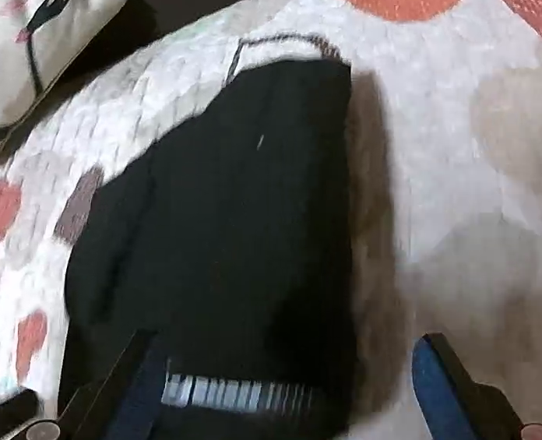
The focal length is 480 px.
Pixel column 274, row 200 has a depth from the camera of 0.199 m.
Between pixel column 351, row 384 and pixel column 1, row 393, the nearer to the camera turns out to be pixel column 351, row 384.
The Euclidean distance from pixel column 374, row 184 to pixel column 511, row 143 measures 0.074 m.
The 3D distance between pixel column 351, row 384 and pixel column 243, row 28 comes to 0.318 m.
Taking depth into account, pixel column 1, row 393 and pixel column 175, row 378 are 0.271 m apart.
